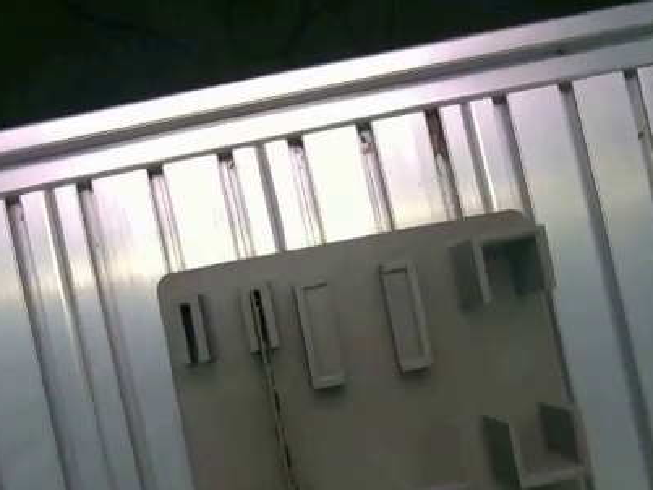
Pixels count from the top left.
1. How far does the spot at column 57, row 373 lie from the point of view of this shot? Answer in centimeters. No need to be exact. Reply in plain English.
I'd say 34 cm.
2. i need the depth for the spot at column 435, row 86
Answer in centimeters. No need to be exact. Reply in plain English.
37 cm, roughly.
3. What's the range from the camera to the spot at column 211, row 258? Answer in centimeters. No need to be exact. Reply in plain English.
35 cm from the camera.
